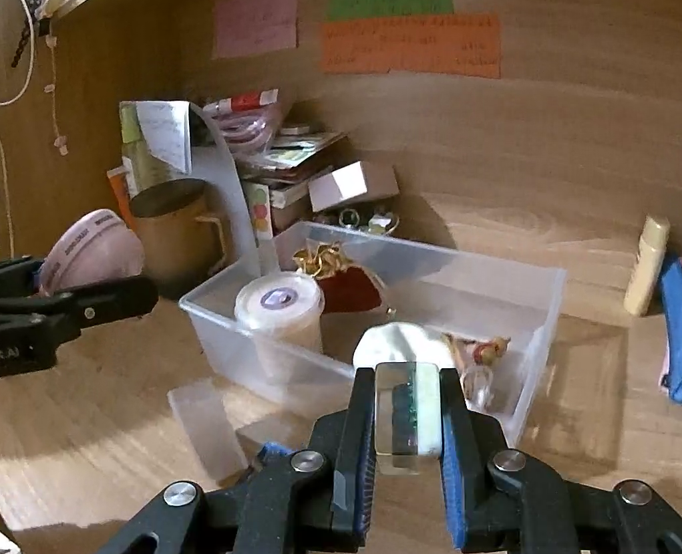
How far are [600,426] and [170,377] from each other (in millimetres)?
352

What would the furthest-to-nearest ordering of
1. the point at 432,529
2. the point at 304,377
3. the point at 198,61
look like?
the point at 198,61, the point at 304,377, the point at 432,529

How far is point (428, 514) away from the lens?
21.2 cm

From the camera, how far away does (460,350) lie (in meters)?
0.24

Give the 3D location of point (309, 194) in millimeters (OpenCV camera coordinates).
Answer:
(-36, -91, 453)

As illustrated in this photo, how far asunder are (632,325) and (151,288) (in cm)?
39.8

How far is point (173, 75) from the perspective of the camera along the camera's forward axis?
1.784 ft

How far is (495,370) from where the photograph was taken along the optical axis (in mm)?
307

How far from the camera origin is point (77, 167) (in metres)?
0.45

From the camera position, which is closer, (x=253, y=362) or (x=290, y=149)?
(x=253, y=362)

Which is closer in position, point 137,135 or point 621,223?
point 621,223

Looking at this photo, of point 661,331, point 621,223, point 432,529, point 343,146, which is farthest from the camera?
point 343,146

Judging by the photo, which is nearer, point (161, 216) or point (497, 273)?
point (497, 273)

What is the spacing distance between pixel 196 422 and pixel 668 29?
483mm

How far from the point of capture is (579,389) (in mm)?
275

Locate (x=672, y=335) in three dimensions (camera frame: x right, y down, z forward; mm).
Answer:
(252, 46, 240)

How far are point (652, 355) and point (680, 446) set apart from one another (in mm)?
105

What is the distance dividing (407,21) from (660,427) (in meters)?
0.44

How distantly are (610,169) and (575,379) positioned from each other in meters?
0.21

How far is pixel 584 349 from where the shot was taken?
31.1 centimetres

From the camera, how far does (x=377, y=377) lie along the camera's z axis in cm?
11.2

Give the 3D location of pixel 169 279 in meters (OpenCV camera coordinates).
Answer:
(-0.193, 0.003, 0.434)

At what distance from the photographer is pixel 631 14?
24.5 centimetres
